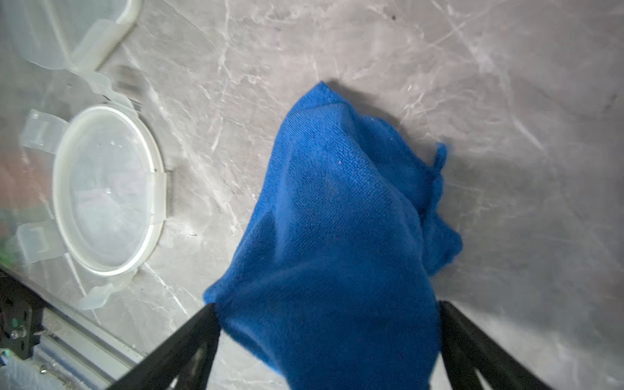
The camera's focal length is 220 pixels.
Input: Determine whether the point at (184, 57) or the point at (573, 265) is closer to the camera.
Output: The point at (573, 265).
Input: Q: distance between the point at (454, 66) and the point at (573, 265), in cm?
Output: About 11.7 cm.
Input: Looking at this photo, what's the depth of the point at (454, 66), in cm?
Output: About 12.6 cm.
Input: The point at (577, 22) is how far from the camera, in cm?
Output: About 10.9 cm.
